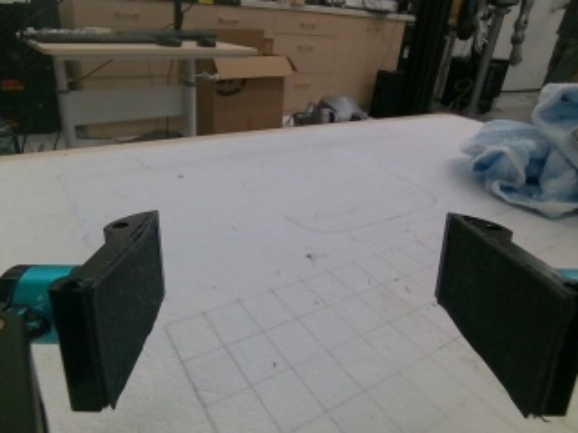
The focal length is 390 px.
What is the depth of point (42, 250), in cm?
23.0
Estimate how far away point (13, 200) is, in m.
0.284
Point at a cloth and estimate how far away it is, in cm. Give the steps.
Pixel: (551, 178)
Edge pixels: (549, 216), (561, 86)
Size in pixels = sqrt((561 - 549)**2 + (216 - 86)**2) = 131 px
Actual size ~ 11.0 cm
Depth = focal length * actual size / size in pixels = 390 * 11.0 / 131 = 32.7 cm
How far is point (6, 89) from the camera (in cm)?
206.0
